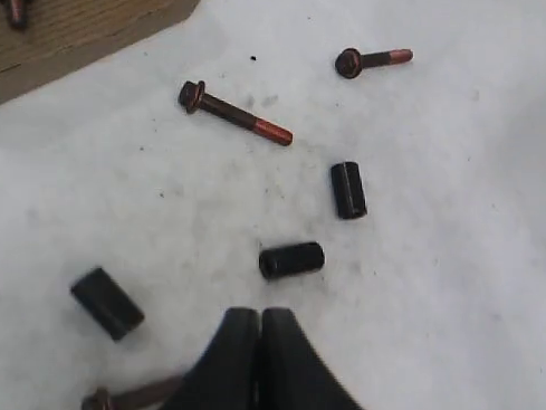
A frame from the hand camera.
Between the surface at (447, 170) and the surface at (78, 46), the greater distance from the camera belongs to the surface at (447, 170).
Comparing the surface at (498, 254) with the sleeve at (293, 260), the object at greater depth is the surface at (498, 254).
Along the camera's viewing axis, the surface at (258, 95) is 347 millimeters out.
